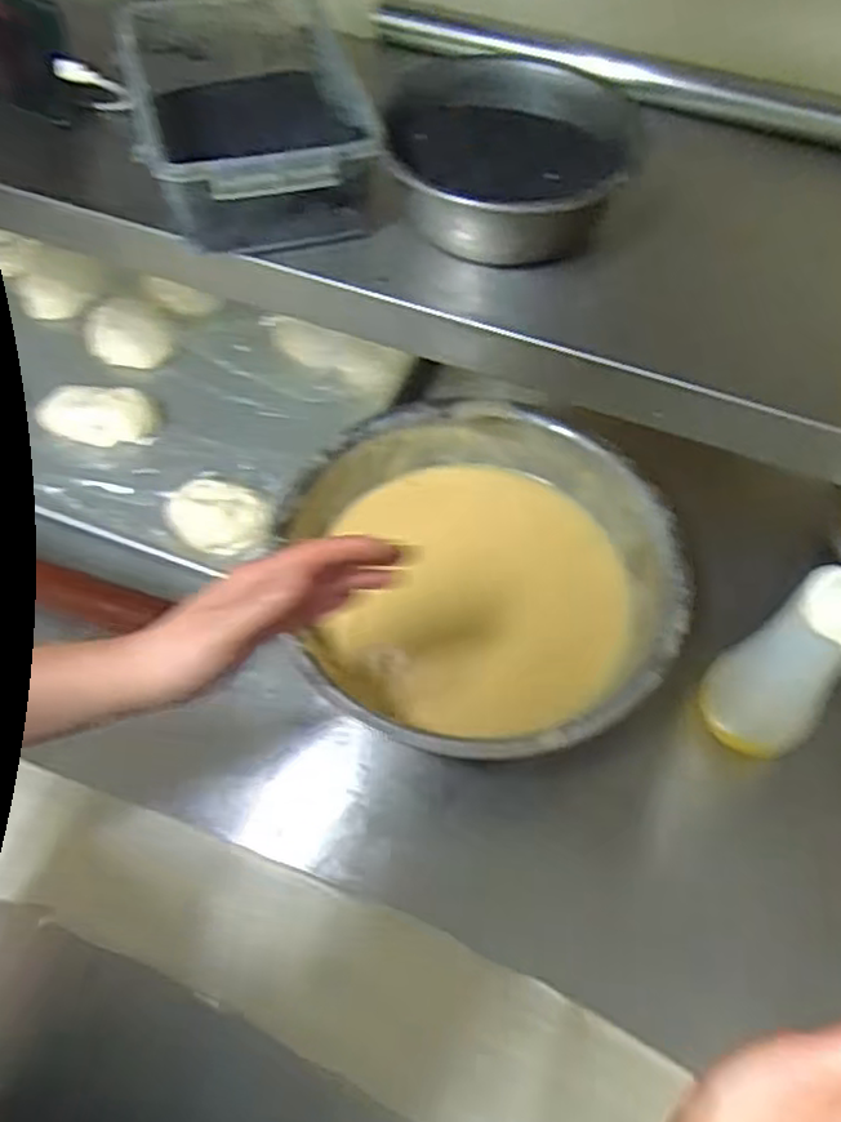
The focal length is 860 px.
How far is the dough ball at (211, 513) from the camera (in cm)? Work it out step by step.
Endpoints: (164, 516), (272, 516)
True size ~ 9.8 cm
Apparent size = 272 - 164 = 108 px
Depth = focal length * true size / apparent size = 860 * 9.8 / 108 = 78.0 cm
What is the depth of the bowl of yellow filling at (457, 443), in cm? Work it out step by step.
Endpoints: (273, 539), (678, 539)
True size ~ 33.5 cm
Apparent size = 678 - 273 = 405 px
Depth = focal length * true size / apparent size = 860 * 33.5 / 405 = 71.1 cm
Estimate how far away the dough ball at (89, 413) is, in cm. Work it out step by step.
Endpoints: (35, 416), (159, 419)
True size ~ 12.3 cm
Apparent size = sqrt((159 - 35)**2 + (419 - 416)**2) = 124 px
Depth = focal length * true size / apparent size = 860 * 12.3 / 124 = 85.3 cm
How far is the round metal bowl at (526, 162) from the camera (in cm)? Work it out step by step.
Endpoints: (386, 157), (639, 157)
True size ~ 16.6 cm
Apparent size = 639 - 386 = 253 px
Depth = focal length * true size / apparent size = 860 * 16.6 / 253 = 56.4 cm
